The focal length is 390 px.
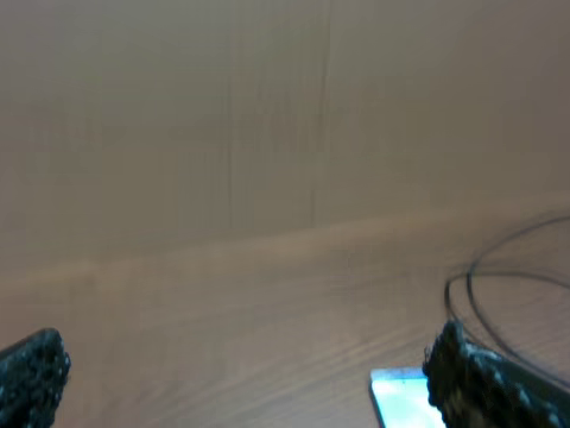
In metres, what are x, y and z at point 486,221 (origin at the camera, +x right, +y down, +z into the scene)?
(0.362, 0.014, 0.725)

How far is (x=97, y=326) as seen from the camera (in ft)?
1.545

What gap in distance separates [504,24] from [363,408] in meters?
0.609

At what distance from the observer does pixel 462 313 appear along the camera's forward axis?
0.528m

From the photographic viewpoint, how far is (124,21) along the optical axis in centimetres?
45.5

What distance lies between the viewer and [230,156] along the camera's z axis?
58.8cm

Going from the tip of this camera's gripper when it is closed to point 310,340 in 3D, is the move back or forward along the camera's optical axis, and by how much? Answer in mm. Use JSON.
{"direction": "forward", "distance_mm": 378}

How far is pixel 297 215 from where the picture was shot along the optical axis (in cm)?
68.2

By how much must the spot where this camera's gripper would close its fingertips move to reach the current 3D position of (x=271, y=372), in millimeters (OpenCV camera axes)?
(-7, 144, 337)

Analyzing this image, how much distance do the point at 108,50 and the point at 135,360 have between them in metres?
0.378

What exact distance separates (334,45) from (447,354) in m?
0.541

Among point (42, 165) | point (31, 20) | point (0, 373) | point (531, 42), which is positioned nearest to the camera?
point (0, 373)

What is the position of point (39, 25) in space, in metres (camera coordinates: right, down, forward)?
(-0.287, -0.220, 0.427)

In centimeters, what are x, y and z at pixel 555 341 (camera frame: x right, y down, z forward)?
(32.9, 15.6, 49.4)

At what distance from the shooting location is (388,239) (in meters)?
0.663

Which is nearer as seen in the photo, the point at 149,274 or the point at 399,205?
the point at 149,274

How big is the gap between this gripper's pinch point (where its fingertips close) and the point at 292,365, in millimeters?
374

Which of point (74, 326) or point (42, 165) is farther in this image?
point (42, 165)

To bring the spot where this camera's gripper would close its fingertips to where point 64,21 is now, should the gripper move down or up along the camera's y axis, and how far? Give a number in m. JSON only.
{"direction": "up", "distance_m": 0.261}

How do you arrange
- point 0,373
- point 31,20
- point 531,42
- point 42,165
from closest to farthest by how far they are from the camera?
point 0,373
point 31,20
point 42,165
point 531,42

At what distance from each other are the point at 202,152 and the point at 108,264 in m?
0.224

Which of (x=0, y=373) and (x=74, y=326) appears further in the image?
(x=74, y=326)

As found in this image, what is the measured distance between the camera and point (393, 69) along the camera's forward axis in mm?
610

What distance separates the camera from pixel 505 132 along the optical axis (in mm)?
744

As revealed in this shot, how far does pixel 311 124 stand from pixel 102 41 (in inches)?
12.37

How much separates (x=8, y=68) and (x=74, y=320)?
0.321 metres

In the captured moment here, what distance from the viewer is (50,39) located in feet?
1.435
